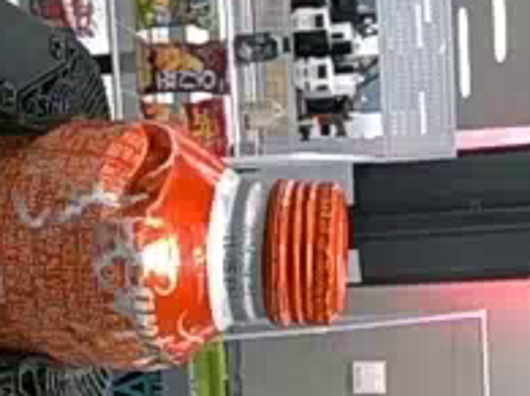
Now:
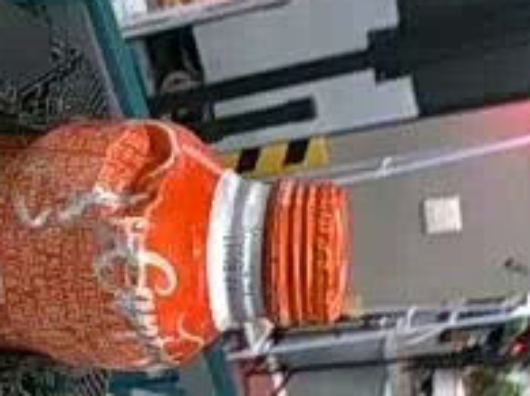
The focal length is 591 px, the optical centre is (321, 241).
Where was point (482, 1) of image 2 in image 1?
[423, 197]
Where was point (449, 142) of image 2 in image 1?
[381, 310]
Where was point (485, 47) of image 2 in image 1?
[423, 234]
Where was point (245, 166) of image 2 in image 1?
hidden
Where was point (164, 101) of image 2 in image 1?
hidden
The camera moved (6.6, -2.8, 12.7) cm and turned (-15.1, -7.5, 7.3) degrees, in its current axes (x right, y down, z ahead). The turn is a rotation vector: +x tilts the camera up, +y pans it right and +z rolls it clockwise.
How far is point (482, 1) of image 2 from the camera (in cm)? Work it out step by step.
Same point in image 1: (423, 197)
Lens distortion: small
With the camera's turn undone = (423, 197) rotated by (15.1, 7.5, -7.3) degrees = (496, 10)
Shift in x = 496 − 482 = 14 px
Pixels from centre = 496 − 321 = 175 px
Depth = (focal length × move right − pixels from centre × move ahead) ÷ shift = (591 × 6.6 − 175 × 12.7) ÷ 14 = (3900.6 − 2222.5) ÷ 14 = 1678.1 ÷ 14 = 119.9 cm
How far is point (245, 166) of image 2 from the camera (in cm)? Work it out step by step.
Same point in image 1: hidden, so can't triangulate
Estimated depth ≈ 221.8 cm
